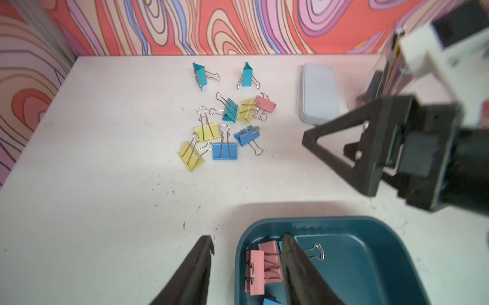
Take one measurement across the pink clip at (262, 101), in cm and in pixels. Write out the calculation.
True span ≈ 5.3 cm
Opposite edges: (255, 97), (274, 108)
Span in the image = √((274 - 255)² + (108 - 97)²) = 22 px
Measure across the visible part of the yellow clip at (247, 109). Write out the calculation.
True span ≈ 5.5 cm
Opposite edges: (243, 121), (251, 98)
Span in the image = √((251 - 243)² + (121 - 98)²) = 24 px
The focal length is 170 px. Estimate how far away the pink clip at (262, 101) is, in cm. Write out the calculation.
Depth = focal length × true span / span in the image = 170 × 5.3 / 22 = 41.0 cm
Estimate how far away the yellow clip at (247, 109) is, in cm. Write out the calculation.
Depth = focal length × true span / span in the image = 170 × 5.5 / 24 = 39.0 cm
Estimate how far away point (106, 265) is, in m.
0.261
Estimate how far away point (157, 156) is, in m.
0.357
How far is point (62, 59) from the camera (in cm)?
48.0
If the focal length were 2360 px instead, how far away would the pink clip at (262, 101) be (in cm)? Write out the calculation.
Depth = focal length × true span / span in the image = 2360 × 5.3 / 22 = 568.5 cm
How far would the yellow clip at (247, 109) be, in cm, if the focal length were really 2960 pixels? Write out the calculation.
Depth = focal length × true span / span in the image = 2960 × 5.5 / 24 = 678.3 cm
